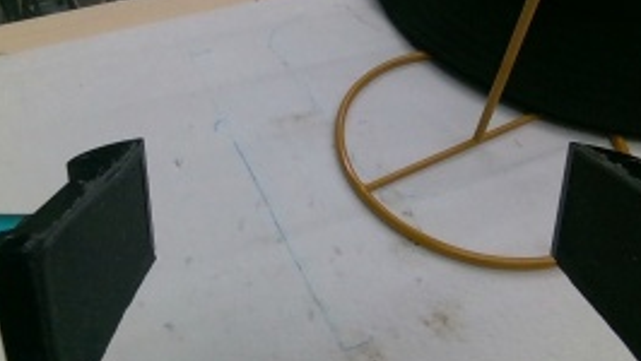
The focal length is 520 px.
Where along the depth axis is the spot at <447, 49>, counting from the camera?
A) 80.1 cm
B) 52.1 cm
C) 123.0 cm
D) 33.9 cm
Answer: D
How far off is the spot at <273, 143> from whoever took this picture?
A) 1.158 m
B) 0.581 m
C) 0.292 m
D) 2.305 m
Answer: C
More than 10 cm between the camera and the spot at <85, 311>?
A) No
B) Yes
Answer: A
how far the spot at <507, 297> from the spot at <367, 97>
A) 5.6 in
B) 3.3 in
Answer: A
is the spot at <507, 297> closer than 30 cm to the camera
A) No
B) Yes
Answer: B
